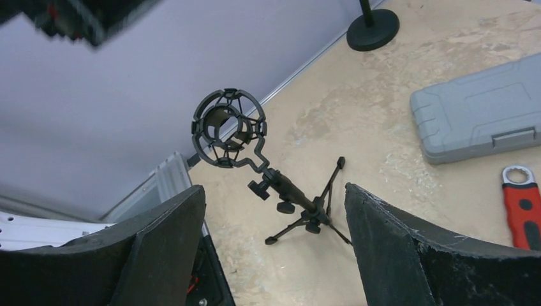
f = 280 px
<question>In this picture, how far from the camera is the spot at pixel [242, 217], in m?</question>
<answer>0.536 m</answer>
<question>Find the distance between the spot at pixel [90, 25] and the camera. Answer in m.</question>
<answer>0.132 m</answer>
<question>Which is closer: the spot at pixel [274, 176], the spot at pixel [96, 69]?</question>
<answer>the spot at pixel [274, 176]</answer>
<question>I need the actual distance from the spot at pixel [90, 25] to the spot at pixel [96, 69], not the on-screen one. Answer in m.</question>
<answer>0.472 m</answer>
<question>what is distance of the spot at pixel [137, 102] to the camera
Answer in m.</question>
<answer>0.595 m</answer>
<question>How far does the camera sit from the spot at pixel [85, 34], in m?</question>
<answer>0.133 m</answer>
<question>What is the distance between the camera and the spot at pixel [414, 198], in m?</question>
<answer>0.402 m</answer>
